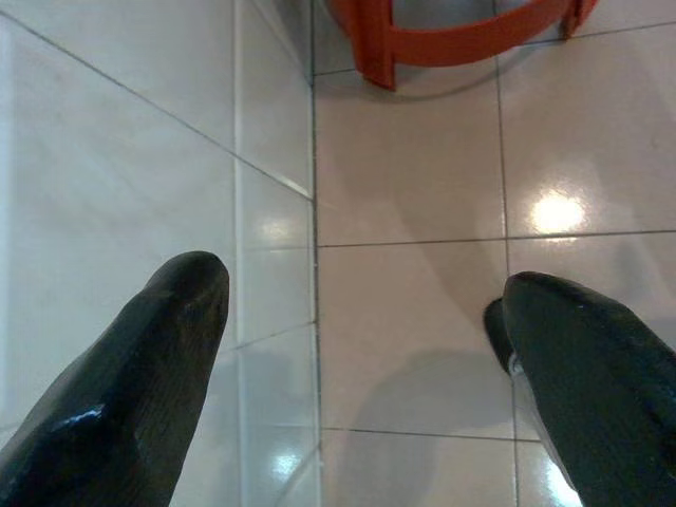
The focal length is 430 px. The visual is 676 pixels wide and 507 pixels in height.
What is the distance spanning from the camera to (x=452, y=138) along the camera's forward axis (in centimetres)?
65.3

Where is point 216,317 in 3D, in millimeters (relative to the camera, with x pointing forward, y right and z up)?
(93, -27, -14)

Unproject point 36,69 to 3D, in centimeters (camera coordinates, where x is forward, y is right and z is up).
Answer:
(23.0, -16.4, 10.0)

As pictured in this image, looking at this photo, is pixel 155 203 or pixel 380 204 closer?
pixel 155 203

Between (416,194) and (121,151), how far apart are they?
17.87 inches

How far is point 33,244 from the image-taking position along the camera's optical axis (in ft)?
0.730

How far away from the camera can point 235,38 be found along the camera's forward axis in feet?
1.449

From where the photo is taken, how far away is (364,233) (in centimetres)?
67.1

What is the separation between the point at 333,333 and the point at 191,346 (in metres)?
0.608

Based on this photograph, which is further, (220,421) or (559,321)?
(220,421)

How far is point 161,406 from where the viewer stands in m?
0.065

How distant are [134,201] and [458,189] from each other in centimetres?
47.6

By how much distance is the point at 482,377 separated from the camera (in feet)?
2.066

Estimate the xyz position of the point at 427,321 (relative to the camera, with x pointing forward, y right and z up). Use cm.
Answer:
(64.8, 12.9, -10.1)

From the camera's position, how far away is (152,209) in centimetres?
31.2

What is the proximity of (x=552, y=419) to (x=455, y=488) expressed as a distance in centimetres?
64.4

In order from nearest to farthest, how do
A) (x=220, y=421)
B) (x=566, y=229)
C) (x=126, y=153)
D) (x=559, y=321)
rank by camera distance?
(x=559, y=321) → (x=126, y=153) → (x=220, y=421) → (x=566, y=229)

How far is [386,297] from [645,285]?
36.1 centimetres

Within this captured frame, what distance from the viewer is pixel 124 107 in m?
0.286

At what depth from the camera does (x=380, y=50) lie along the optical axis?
0.594m

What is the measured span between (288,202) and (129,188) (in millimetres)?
314

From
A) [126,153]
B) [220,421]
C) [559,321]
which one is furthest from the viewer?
[220,421]
